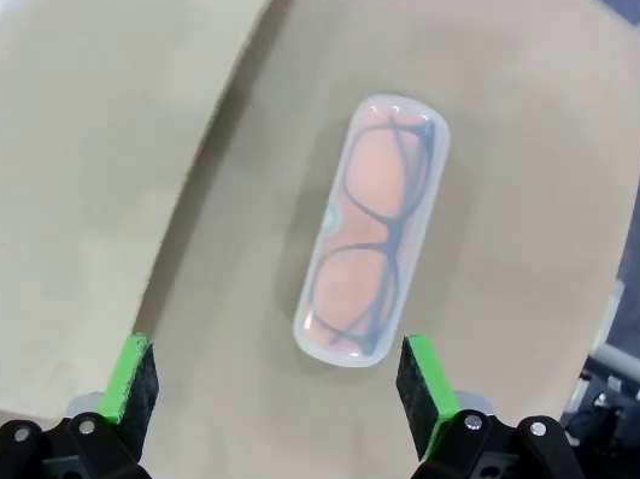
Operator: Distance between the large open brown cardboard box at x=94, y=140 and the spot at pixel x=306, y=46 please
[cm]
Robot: 14.4
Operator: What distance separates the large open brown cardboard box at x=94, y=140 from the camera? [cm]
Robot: 19.1
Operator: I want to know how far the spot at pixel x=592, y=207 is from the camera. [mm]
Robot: 289
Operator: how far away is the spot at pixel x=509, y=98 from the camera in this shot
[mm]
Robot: 276
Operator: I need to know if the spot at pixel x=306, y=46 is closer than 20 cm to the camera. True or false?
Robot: false
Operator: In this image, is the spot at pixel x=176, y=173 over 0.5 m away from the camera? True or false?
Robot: false
